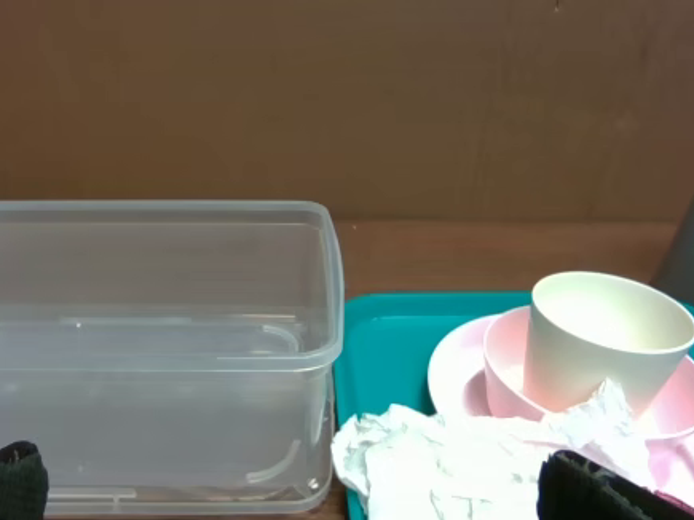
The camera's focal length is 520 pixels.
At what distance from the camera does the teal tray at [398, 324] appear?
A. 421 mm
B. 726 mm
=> A. 421 mm
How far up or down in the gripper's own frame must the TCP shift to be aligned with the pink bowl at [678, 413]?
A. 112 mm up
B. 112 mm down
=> B. 112 mm down
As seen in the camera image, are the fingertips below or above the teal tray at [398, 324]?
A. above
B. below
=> B. below
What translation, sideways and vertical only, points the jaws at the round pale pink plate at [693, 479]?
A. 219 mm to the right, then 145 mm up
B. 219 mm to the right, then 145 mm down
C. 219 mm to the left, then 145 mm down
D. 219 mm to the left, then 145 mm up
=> B. 219 mm to the right, then 145 mm down
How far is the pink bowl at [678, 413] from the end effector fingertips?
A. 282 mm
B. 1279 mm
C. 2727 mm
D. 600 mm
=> A. 282 mm
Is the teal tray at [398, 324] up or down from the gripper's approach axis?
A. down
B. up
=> A. down
